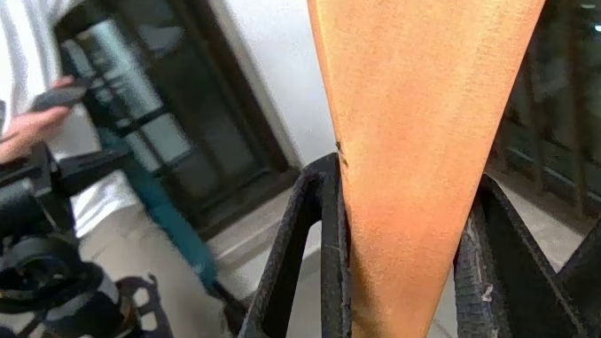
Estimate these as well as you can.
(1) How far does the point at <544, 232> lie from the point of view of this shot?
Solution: 1.273 m.
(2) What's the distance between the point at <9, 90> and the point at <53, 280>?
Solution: 0.584 m.
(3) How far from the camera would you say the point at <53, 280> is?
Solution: 0.593 m.
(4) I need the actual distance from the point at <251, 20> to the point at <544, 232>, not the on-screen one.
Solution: 0.863 m.
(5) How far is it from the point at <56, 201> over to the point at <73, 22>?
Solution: 0.887 m.
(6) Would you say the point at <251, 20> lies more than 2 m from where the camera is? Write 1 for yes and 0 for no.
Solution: 0
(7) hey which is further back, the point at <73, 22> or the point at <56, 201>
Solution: The point at <73, 22>.
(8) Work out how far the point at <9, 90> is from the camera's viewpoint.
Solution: 1.053 m.
